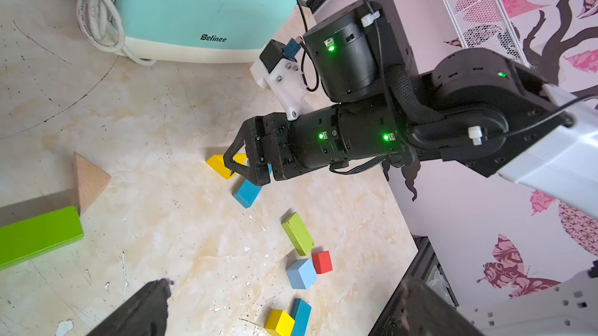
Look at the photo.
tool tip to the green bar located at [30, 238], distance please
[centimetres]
I'd put it at 23.8cm.
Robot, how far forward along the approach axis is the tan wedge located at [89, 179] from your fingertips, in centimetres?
14.8cm.
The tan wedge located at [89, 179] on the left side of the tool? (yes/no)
yes
